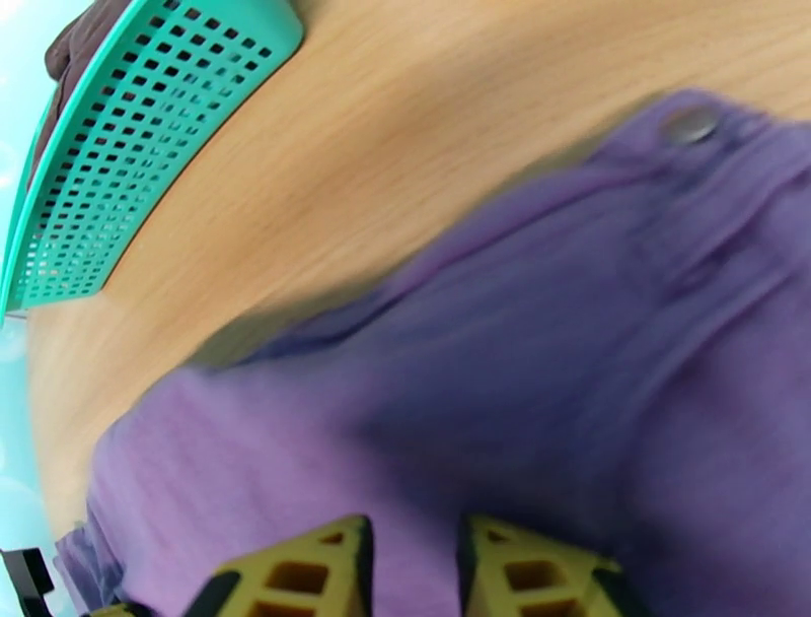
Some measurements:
**Which direction, left or right, do you sweep the metal button at column 690, row 125 to get it farther from the gripper, as the camera sees it?**
right

**Sideways bump of the metal button at column 690, row 125 with the gripper: leading edge is right or left, camera view?**
right

**If the right half of the photo were blacked out, could you still see the part of the purple fabric at column 584, row 369?**
no

**Which half of the photo would you search to find the part of the purple fabric at column 584, row 369, left or right?**
right

